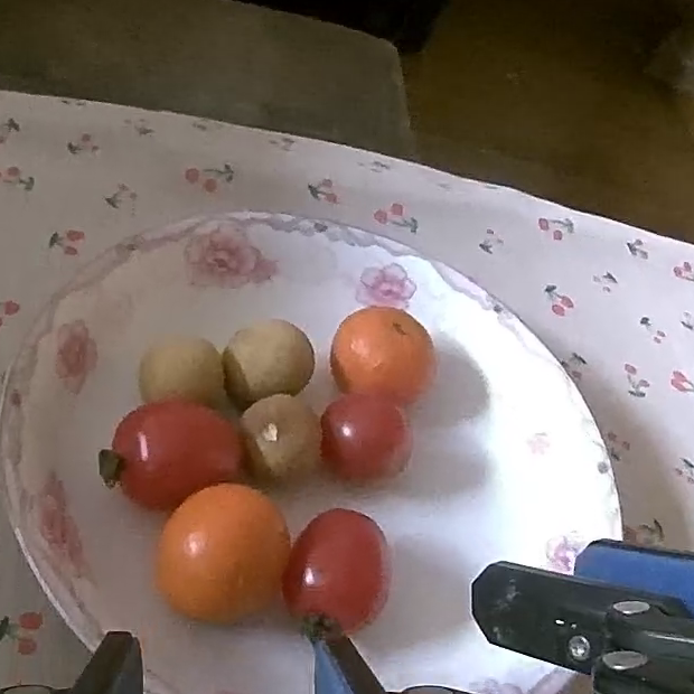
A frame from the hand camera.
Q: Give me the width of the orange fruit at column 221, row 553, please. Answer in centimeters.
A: That'd be about 3.3 cm.
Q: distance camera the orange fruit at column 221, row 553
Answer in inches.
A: Depth: 8.1 in.
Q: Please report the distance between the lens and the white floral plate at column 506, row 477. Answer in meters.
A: Estimated at 0.267 m.
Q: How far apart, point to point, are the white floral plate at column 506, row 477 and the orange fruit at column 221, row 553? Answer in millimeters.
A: Somewhere around 113 mm.
